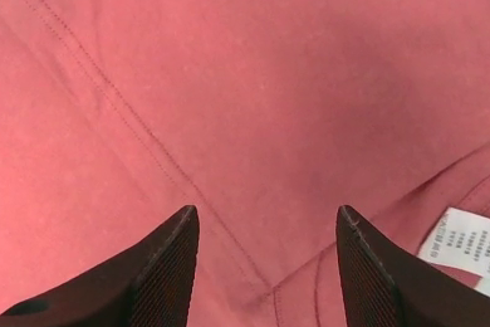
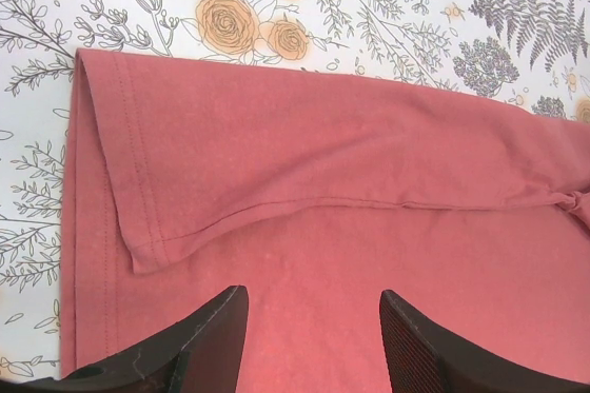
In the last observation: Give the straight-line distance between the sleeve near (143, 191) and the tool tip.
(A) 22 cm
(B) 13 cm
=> (B)
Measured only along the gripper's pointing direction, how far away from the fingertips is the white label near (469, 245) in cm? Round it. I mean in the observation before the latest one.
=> 3 cm.
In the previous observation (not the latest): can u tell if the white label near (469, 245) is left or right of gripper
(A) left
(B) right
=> (B)
